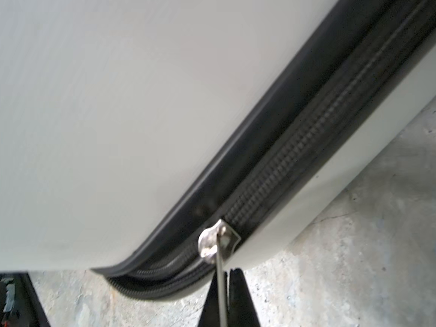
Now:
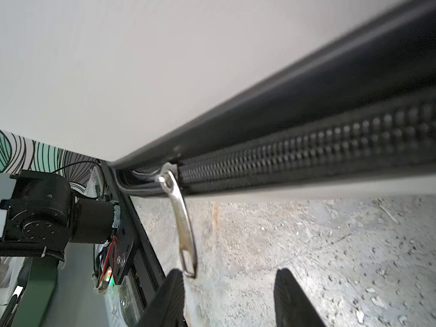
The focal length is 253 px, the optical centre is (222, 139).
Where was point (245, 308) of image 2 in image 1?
out of view
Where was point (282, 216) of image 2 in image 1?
hidden
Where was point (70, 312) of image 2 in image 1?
out of view
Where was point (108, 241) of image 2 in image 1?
out of view
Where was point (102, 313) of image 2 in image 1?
out of view
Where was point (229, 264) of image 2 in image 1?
out of view
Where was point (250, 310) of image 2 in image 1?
out of view
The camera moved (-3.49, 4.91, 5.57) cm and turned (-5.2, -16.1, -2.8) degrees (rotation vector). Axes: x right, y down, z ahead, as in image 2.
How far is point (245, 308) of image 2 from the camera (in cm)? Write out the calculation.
Match in image 1: out of view, so can't triangulate
Estimated depth ≈ 18.5 cm
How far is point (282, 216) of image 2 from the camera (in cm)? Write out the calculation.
Match in image 1: hidden, so can't triangulate
Estimated depth ≈ 18.5 cm
